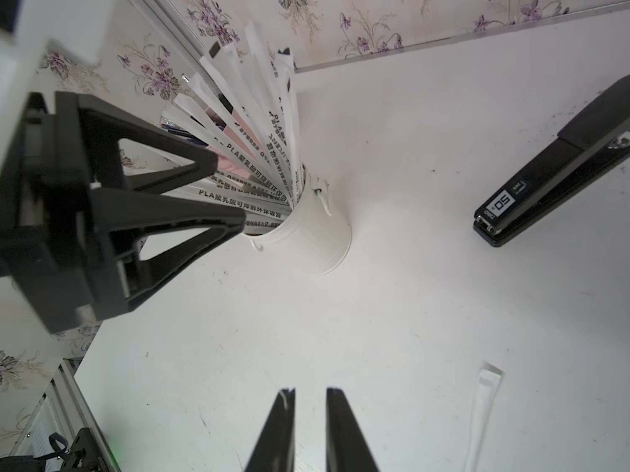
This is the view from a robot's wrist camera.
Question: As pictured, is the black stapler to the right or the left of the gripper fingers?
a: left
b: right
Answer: b

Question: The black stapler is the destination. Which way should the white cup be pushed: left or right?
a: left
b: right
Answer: b

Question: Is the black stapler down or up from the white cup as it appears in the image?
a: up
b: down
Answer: a

